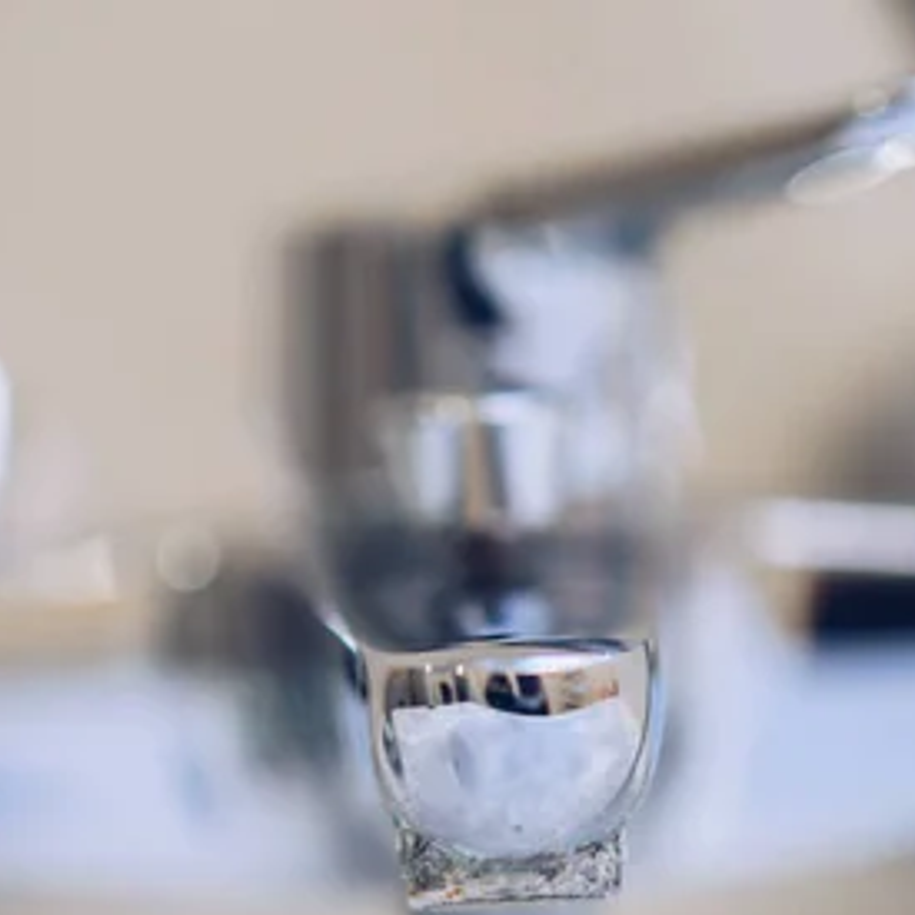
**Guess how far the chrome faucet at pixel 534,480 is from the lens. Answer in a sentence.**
The z-distance from the camera to the chrome faucet at pixel 534,480 is 18.7 inches.

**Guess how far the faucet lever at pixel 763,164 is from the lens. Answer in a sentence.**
The z-distance from the camera to the faucet lever at pixel 763,164 is 17.6 inches.

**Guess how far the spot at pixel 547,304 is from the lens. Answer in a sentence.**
The z-distance from the camera to the spot at pixel 547,304 is 19.5 inches.

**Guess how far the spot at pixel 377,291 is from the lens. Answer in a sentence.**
The z-distance from the camera to the spot at pixel 377,291 is 19.7 inches.

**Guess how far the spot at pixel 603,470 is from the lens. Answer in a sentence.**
The z-distance from the camera to the spot at pixel 603,470 is 20.2 inches.

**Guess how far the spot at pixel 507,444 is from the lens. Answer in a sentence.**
The z-distance from the camera to the spot at pixel 507,444 is 18.6 inches.

